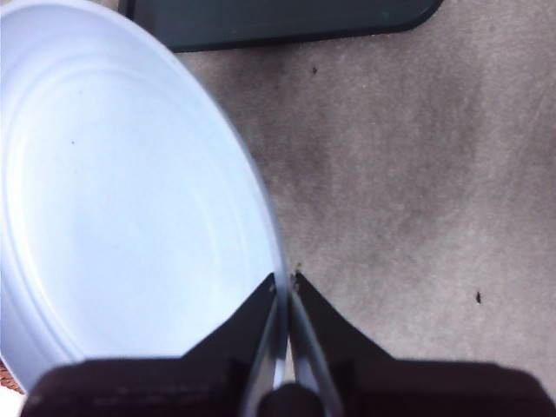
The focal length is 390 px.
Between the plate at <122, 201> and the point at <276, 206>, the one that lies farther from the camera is the point at <276, 206>.
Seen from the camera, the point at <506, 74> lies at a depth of 20cm.
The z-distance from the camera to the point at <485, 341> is 20cm.
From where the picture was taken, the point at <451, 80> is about 22cm away.
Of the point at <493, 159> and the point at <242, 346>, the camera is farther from the point at <493, 159>.
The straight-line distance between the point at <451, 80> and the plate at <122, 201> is 18cm.
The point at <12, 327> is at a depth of 21cm.
